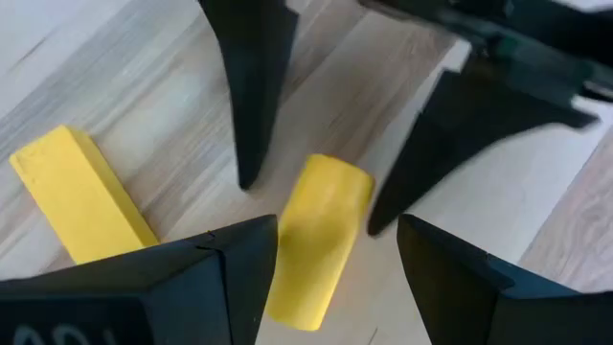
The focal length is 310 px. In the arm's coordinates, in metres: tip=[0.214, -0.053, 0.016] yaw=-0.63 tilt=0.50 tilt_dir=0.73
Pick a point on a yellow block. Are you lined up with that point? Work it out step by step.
Yellow block: pixel (60, 166)
Where the gripper would land: (332, 228)
Offset right in the image ≈ -0.108 m
Offset up in the image ≈ 0.025 m
Image right, in the arm's axes = (cos(yaw), sin(yaw)) = (cos(-0.63), sin(-0.63)) = (0.808, -0.589)
Image up, in the arm's axes = (-sin(yaw), cos(yaw)) = (0.589, 0.808)
Move = offset right × image right + offset up × image up = -0.108 × (0.808, -0.589) + 0.025 × (0.589, 0.808) = (-0.073, 0.084) m
New position = tip + move = (0.214, -0.053) + (-0.073, 0.084) = (0.141, 0.031) m
Distance to move = √((-0.073)² + 0.084²) = 0.111 m
Lined up (within 0.02 m)? 0.111 ≥ 0.02, so no
